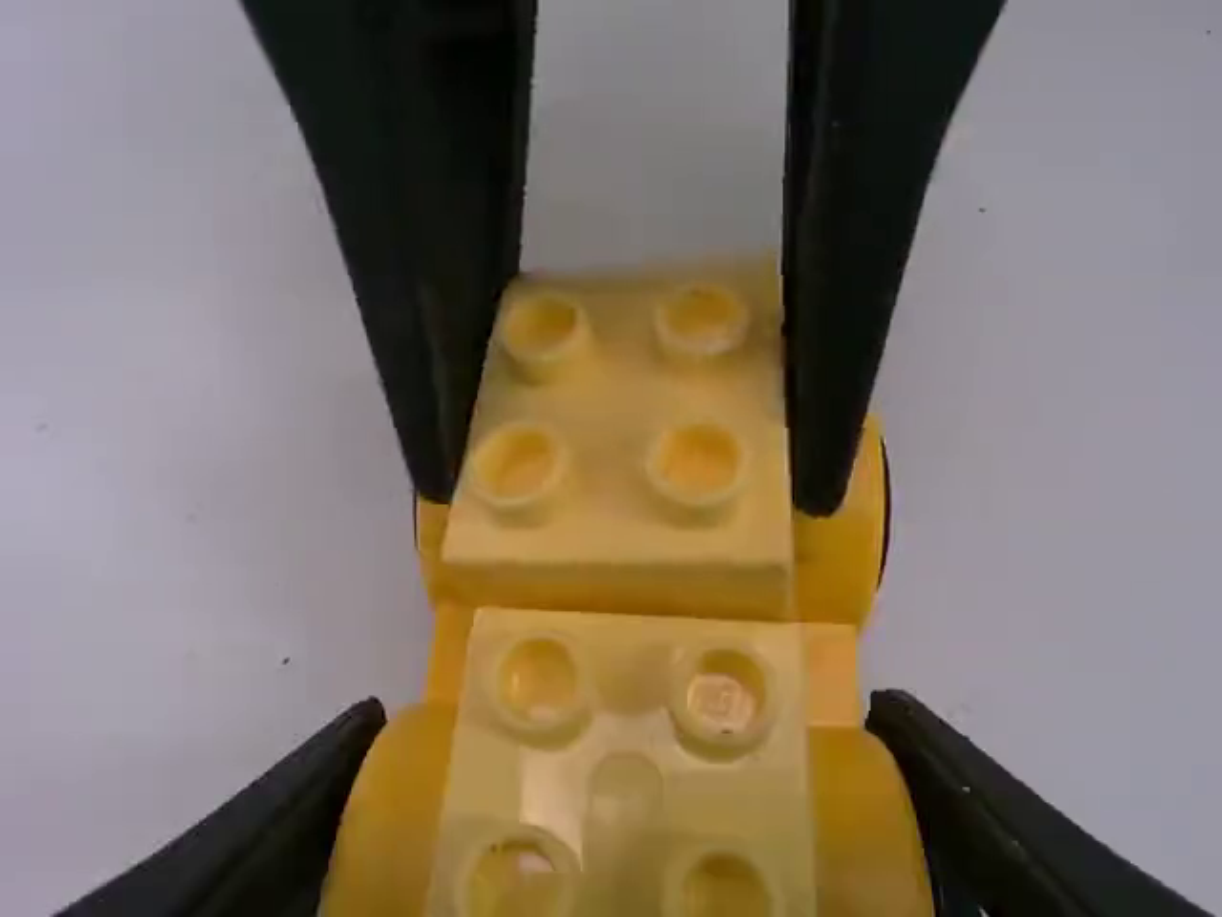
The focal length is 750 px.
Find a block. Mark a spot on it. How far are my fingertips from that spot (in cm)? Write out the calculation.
Where the fingertips would meet: pixel (631, 736), depth: about 9.5 cm
Block: pixel (631, 778), depth: about 6.4 cm
Forward = object depth - fingertip depth = 6.4 - 9.5 = -3.1 cm
Right of the fingertips: about 0.0 cm
Down from the fingertips: about -0.8 cm
Distance = sqrt(forward^2 + right^2 + down^2) = sqrt((-3.1)^2 + 0.0^2 + (-0.8)^2) = 3.2 cm
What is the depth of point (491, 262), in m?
0.09
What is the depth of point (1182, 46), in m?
0.18
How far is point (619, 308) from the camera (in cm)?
7.9
